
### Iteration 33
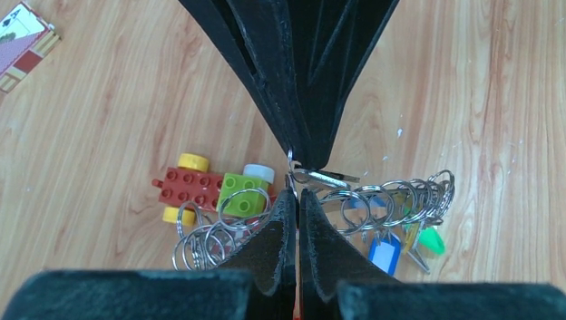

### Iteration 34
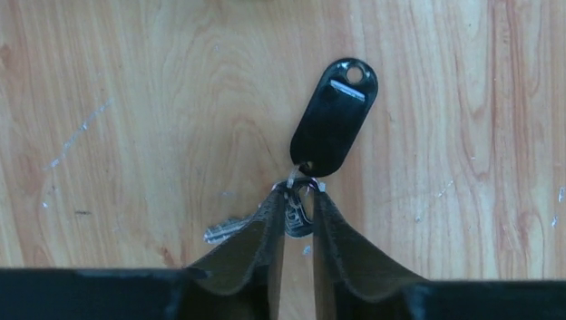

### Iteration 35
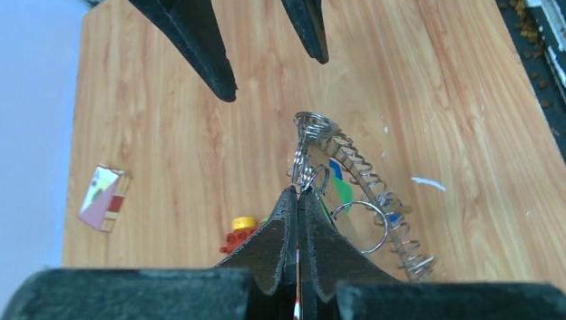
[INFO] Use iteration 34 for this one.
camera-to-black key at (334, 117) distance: 151 millimeters
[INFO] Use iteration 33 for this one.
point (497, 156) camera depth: 314 millimeters
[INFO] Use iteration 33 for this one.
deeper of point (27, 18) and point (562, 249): point (27, 18)
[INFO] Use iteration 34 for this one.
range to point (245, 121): 158 millimeters
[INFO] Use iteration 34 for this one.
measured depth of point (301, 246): 164 millimeters
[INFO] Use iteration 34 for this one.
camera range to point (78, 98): 165 millimeters
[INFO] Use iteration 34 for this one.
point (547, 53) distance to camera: 140 millimeters
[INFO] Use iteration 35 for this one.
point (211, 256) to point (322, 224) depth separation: 379 millimeters
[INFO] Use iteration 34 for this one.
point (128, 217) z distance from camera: 171 millimeters
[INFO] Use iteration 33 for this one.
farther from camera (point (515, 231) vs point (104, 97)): point (104, 97)
